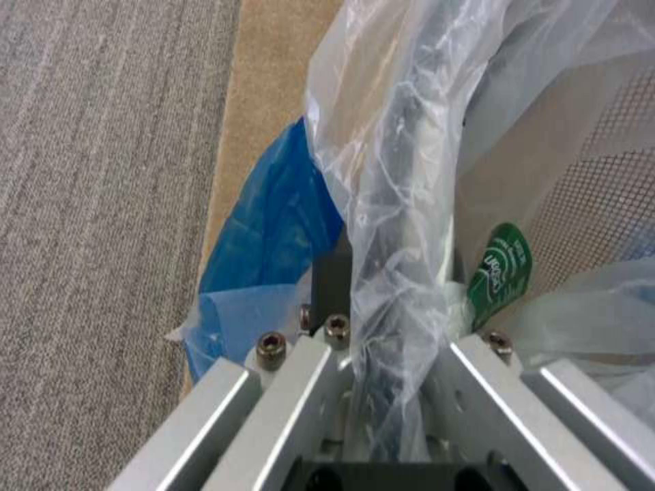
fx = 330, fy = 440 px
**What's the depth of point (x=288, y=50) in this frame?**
0.564m

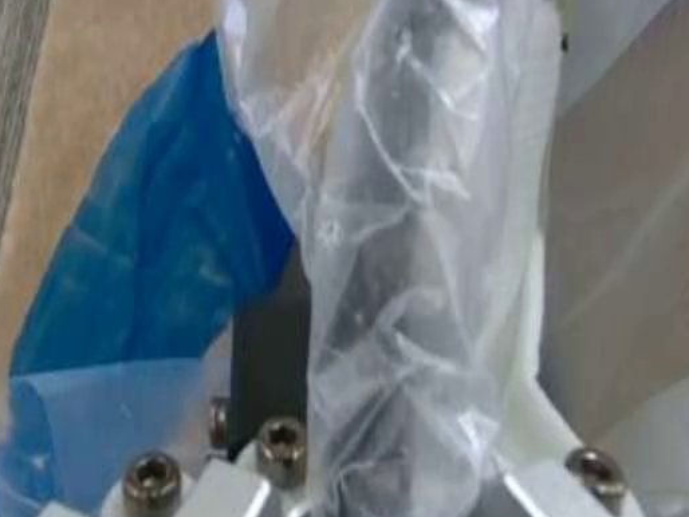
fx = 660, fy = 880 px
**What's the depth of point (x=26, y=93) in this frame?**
0.484m

